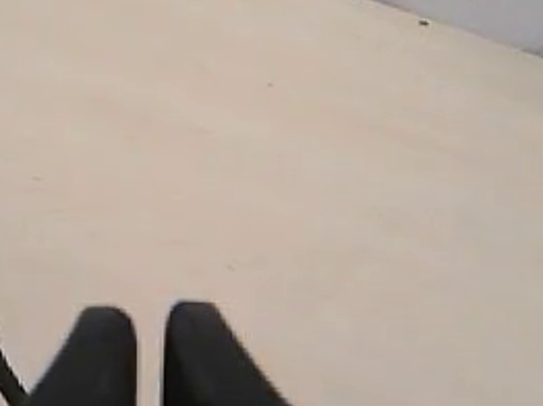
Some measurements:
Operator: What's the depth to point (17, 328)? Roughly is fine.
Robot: Approximately 362 millimetres.
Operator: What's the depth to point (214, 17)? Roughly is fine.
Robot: Approximately 621 millimetres.
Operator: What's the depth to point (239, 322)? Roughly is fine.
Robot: Approximately 413 millimetres.
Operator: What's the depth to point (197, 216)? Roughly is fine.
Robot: Approximately 455 millimetres.
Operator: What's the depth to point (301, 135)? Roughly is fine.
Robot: Approximately 547 millimetres.
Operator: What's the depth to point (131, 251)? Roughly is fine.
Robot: Approximately 418 millimetres.
